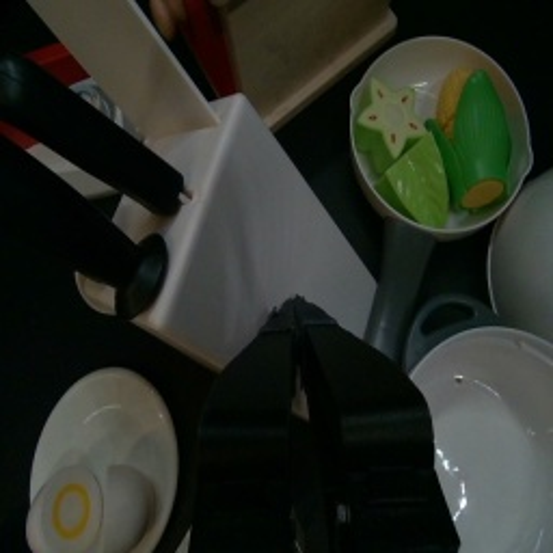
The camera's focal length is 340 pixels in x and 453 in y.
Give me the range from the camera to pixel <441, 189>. 0.217 m.
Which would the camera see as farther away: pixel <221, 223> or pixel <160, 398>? Pixel <160, 398>.
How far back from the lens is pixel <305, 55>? 0.253 m.
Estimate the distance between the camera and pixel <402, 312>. 0.195 m.
